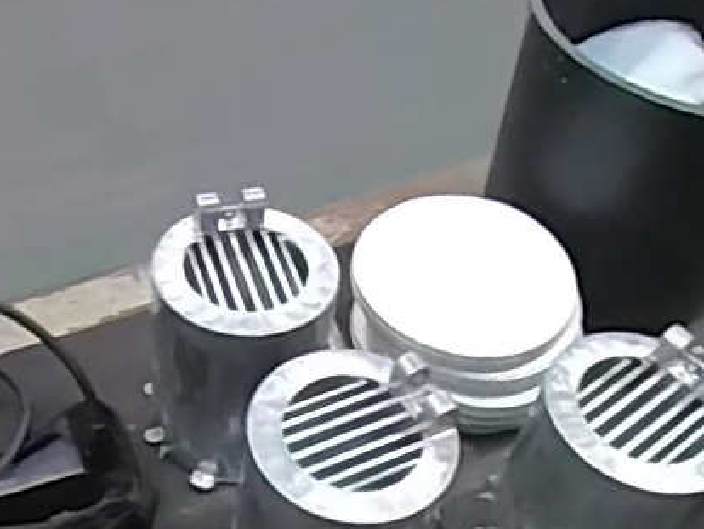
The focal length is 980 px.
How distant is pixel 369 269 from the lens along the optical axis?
55.1 centimetres

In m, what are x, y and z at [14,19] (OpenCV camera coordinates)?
(-0.456, -0.328, 1.317)

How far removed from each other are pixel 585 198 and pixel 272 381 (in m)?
0.238

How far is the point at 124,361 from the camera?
55.3 centimetres

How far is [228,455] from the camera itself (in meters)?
0.499

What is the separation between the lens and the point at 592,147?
547 millimetres

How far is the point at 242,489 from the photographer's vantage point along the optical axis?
0.494 meters

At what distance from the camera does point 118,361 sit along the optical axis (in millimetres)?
553

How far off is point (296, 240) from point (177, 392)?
9.5cm

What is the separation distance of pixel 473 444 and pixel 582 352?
118 mm

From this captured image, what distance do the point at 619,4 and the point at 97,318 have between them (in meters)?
0.378

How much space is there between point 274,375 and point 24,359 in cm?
19.7

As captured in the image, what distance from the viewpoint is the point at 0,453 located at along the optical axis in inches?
16.96

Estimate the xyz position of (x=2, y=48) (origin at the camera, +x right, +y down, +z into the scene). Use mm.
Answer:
(-485, -297, 1351)

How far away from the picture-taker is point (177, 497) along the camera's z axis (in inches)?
19.54

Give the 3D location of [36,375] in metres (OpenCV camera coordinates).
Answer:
(-0.180, 0.063, 0.544)

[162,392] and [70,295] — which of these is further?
[70,295]

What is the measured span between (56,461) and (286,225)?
6.25 inches

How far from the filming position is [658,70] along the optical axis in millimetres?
585
